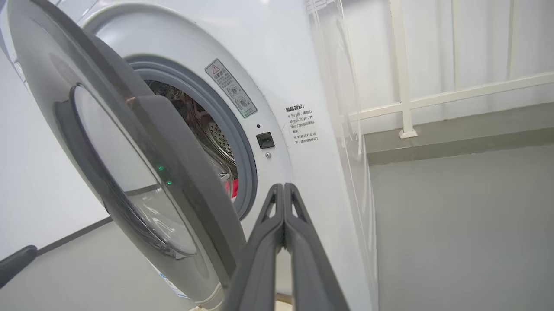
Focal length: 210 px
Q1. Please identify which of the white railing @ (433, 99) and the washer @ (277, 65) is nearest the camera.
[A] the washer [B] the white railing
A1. [A]

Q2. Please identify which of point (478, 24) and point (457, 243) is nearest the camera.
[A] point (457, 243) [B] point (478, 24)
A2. [A]

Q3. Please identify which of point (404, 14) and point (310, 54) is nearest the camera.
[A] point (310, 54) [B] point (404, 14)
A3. [A]

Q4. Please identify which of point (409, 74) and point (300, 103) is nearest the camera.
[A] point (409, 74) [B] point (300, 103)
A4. [B]

